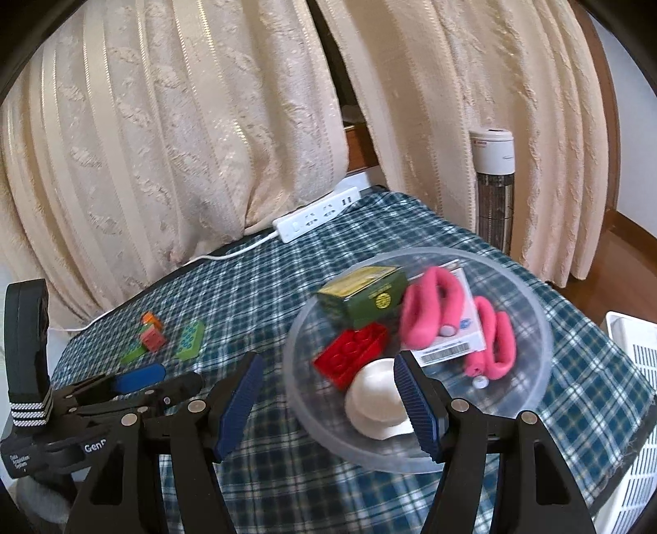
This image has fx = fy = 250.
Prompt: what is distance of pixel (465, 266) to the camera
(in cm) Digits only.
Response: 24

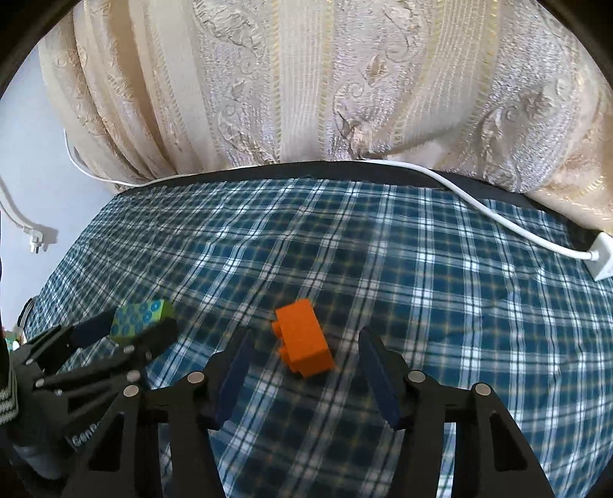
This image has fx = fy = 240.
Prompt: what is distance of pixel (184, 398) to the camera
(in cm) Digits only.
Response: 6

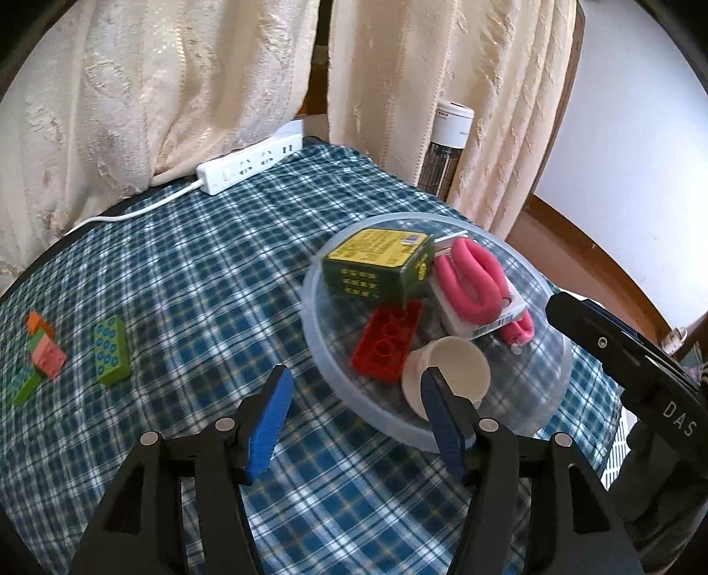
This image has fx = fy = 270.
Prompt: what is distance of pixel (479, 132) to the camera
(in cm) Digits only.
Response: 63

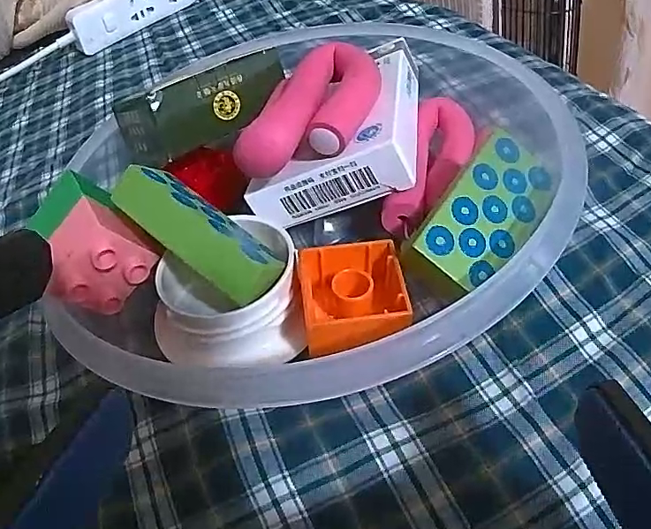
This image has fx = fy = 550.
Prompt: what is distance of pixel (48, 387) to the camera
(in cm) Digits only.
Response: 19

